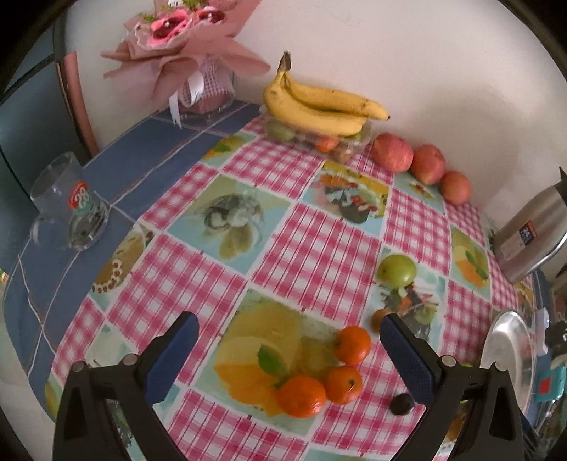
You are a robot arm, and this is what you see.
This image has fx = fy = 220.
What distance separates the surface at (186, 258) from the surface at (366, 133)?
0.329m
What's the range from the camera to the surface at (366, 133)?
0.308m
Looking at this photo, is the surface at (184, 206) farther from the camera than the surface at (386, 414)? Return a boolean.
true
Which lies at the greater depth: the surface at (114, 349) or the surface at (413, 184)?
the surface at (413, 184)
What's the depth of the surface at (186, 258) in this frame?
0.220m
